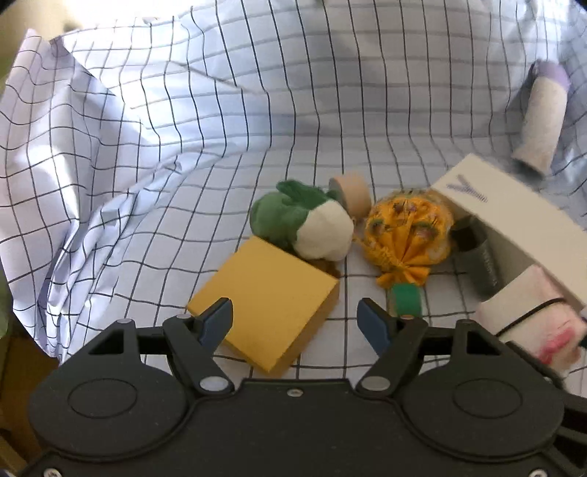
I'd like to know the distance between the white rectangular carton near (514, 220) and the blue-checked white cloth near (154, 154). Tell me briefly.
Roughly 44.4 cm in a straight line.
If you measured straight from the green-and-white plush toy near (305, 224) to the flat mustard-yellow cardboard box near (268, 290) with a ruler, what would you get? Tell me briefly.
The distance is about 5.7 cm.
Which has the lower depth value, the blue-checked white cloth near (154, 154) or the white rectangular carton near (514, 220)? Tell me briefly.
That's the white rectangular carton.
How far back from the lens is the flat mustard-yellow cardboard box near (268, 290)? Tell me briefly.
The depth is 19.2 cm.
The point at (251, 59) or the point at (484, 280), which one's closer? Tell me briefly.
The point at (484, 280) is nearer the lens.
